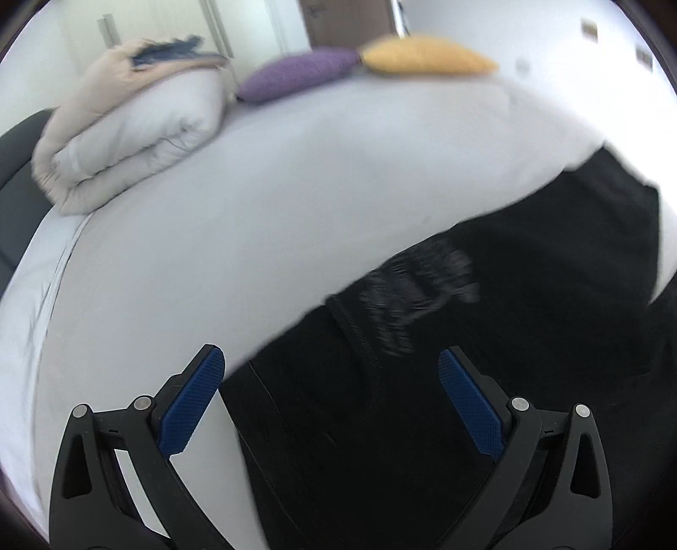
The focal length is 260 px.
The camera sees the pants located at (466, 339) at a depth of 196 mm.
The distance between the lens and the spot at pixel (504, 307) is 202 mm.
Between the spot at pixel (361, 485) and the spot at pixel (156, 362), the lens is nearest to the spot at pixel (361, 485).
The distance from the camera to the spot at pixel (333, 422) is 183 mm.
